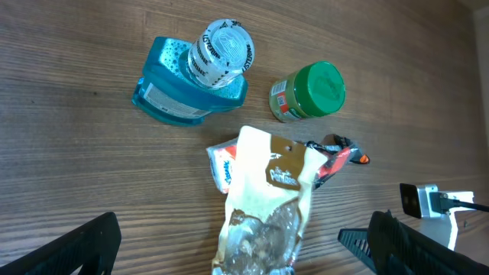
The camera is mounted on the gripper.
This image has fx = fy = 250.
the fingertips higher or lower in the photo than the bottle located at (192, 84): lower
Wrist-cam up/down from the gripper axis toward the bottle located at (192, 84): up
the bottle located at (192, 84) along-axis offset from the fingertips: 89 mm
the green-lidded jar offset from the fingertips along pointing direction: 211 mm
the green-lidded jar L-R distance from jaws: right: 74 mm
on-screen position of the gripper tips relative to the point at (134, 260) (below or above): above
